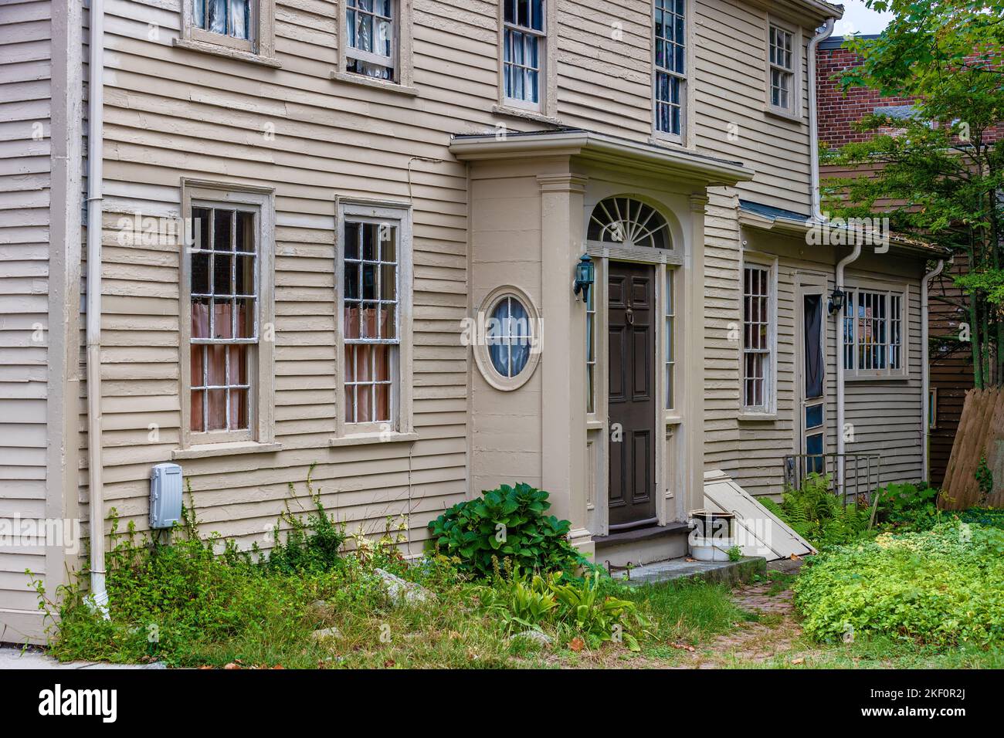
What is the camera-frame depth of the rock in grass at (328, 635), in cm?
797.3
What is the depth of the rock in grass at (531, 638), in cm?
844.5
